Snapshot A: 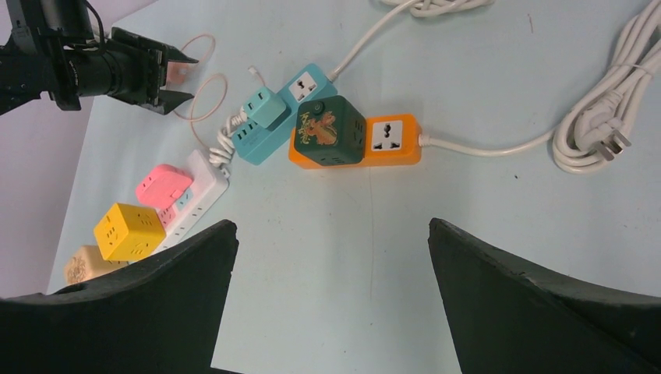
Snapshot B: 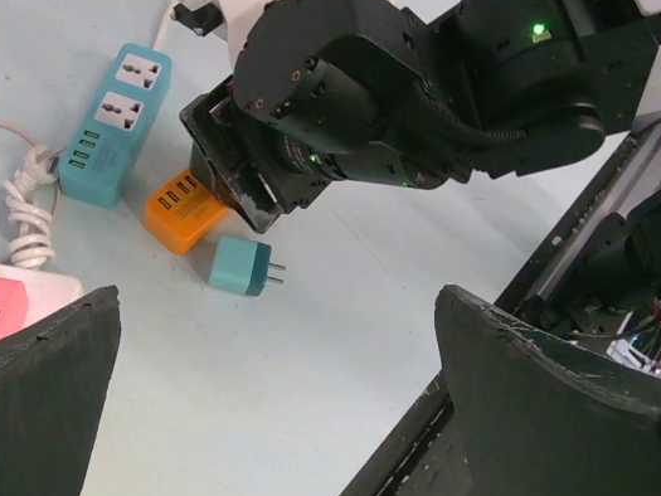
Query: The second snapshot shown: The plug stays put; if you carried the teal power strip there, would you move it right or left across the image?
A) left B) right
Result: B
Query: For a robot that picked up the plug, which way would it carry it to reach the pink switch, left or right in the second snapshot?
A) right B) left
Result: B
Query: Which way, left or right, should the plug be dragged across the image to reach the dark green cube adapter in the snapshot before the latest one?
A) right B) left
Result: B
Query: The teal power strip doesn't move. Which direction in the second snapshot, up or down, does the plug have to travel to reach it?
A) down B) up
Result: B
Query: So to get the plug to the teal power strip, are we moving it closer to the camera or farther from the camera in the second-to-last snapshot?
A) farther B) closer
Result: A
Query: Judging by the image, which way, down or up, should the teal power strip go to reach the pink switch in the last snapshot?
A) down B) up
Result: A
